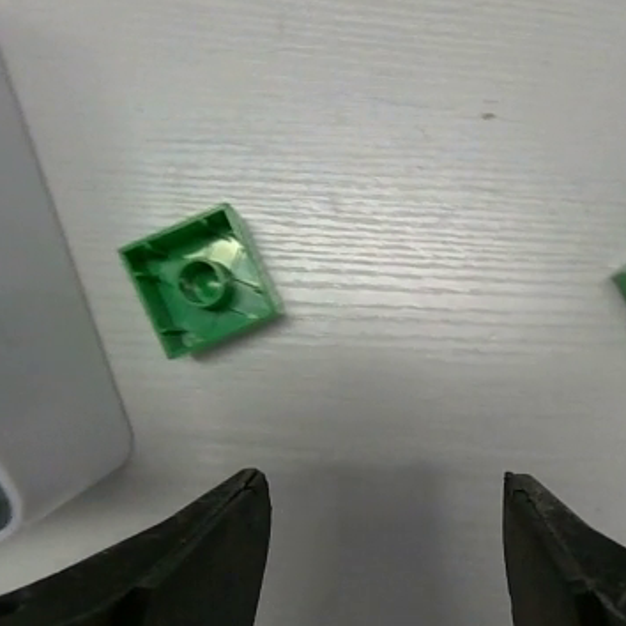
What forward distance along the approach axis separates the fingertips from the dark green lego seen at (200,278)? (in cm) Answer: The dark green lego seen at (200,278): 6.7 cm.
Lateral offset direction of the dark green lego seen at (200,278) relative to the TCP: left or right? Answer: I'd say left.
